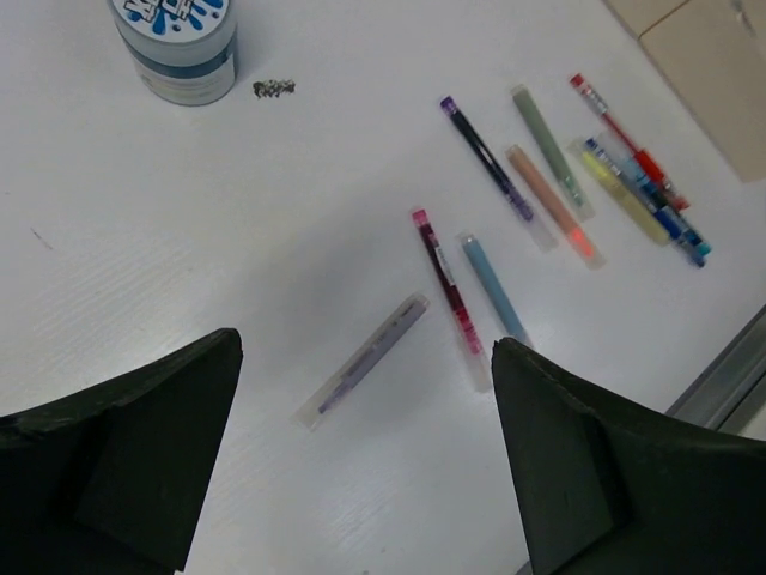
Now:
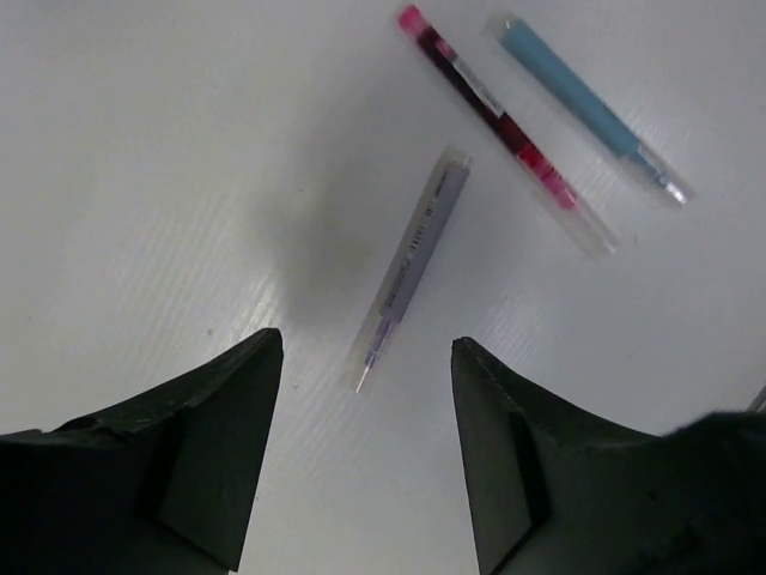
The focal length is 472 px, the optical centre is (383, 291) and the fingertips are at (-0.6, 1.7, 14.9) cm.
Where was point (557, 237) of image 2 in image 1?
[463, 370]
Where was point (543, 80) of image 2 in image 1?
[480, 276]
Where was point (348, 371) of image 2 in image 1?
[303, 412]
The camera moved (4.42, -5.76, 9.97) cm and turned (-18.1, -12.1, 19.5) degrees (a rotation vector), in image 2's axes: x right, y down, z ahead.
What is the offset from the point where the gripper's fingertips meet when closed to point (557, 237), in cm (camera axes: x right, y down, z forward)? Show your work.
Match in image 1: (463, 370)
Lens distortion: small
Corrected for the turn = (463, 370) rotated by (18.1, 12.1, -19.5) degrees = (568, 171)
Shift in y = 171 - 237 = -66 px
Pixels from centre = 171 - 291 = -120 px
Depth = (focal length * move down - pixels from centre * move ahead) / shift = (472 * (-5.76) - (-120) * 9.97) / (-66) = (-2718.72 - (-1196.4)) / (-66) = -1522.32 / (-66) = 23.1 cm
Right of the camera = (x - centre x) * depth / focal length = (557 - 383) * 23.1 / 472 = 8.5 cm
Down from the camera = (y - centre y) * depth / focal length = (237 - 291) * 23.1 / 472 = -2.6 cm
Offset = (right, down, depth) - fingertips = (8.5, -2.6, 23.1) - (-0.6, 1.7, 14.9) = (9.1, -4.3, 8.2) cm
Between the fingers? no
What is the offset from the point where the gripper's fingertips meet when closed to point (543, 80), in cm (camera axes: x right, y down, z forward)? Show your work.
Match in image 1: (480, 276)
Lens distortion: small
Corrected for the turn = (480, 276) rotated by (18.1, 12.1, -19.5) degrees = (561, 59)
Shift in y = 59 - 80 = -21 px
Pixels from centre = 59 - 291 = -232 px
Depth = (focal length * move down - pixels from centre * move ahead) / shift = (472 * (-5.76) - (-232) * 9.97) / (-21) = (-2718.72 - (-2313.04)) / (-21) = -405.68 / (-21) = 19.3 cm
Right of the camera = (x - centre x) * depth / focal length = (543 - 383) * 19.3 / 472 = 6.5 cm
Down from the camera = (y - centre y) * depth / focal length = (80 - 291) * 19.3 / 472 = -8.6 cm
Offset = (right, down, depth) - fingertips = (6.5, -8.6, 19.3) - (-0.6, 1.7, 14.9) = (7.1, -10.3, 4.4) cm
Between the fingers? no
